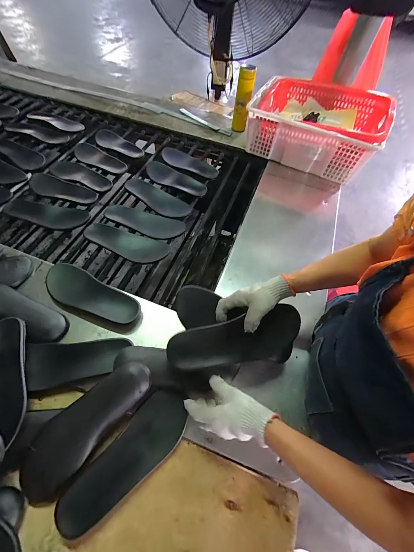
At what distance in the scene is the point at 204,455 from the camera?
1.484 ft

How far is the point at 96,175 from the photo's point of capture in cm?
86.1

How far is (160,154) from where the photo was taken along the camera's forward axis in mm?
966

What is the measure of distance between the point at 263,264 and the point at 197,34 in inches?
41.64

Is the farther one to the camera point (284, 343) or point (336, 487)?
point (284, 343)

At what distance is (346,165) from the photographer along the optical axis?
0.82m

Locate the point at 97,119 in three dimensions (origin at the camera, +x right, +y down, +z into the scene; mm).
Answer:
(-500, -716, 1054)

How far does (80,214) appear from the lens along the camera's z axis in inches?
30.89

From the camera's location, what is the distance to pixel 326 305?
0.63 metres

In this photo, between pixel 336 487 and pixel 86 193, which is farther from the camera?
pixel 86 193

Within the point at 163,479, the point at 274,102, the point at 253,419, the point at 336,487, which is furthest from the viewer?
the point at 274,102

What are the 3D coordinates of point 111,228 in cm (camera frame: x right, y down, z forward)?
(-30.3, -14.9, 72.9)

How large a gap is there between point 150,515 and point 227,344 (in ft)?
1.03

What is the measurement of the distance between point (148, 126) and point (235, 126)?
384 mm

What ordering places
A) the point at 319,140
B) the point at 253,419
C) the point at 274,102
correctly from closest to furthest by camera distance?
1. the point at 253,419
2. the point at 319,140
3. the point at 274,102

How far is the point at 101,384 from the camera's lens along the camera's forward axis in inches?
17.85

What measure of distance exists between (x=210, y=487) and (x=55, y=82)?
5.594 ft

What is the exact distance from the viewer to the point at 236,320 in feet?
1.54

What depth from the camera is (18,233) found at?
79.4 cm

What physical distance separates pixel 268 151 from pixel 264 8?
6.616 ft

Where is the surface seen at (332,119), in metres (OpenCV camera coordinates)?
(0.518, -0.644, 0.949)

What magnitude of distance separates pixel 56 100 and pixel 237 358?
4.581 feet

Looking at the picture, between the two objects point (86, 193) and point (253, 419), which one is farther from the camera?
point (86, 193)
